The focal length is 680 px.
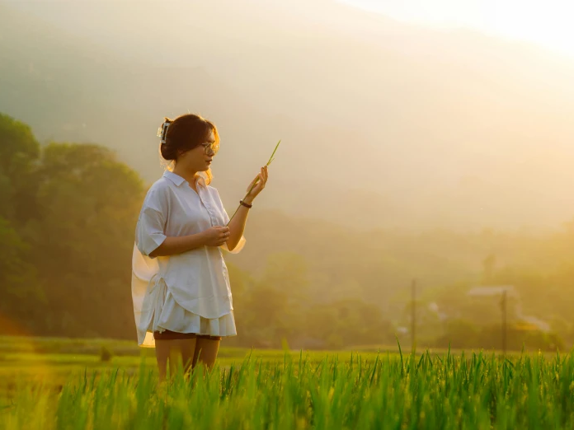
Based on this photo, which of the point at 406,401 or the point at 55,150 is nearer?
the point at 406,401

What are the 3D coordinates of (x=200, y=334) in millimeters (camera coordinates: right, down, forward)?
(-504, 697, 3978)

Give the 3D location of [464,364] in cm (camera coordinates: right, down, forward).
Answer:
(107, 90, 412)

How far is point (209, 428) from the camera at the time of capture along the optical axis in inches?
86.5

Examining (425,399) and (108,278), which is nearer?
(425,399)

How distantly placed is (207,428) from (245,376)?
4.04 feet

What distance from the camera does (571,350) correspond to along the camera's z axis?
174 inches

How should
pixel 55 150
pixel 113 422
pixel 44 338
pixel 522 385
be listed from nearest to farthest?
1. pixel 113 422
2. pixel 522 385
3. pixel 44 338
4. pixel 55 150

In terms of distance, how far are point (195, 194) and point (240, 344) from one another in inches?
1936

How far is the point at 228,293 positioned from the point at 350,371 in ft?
2.94

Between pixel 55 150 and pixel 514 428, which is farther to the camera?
pixel 55 150

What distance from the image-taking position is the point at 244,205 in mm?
4216

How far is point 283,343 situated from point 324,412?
356 millimetres

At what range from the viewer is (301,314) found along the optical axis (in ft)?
208

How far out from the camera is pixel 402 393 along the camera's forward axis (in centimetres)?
310

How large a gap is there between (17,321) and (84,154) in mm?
10617

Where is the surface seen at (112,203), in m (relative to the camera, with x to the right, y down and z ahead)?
(-9.74, -0.62, 37.90)

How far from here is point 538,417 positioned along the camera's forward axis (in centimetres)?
272

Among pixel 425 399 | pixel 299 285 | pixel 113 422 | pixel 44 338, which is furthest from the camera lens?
pixel 299 285

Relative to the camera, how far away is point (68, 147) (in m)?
41.5

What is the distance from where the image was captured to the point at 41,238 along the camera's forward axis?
121 feet

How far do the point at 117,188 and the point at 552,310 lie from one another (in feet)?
166

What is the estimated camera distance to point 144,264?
423 centimetres
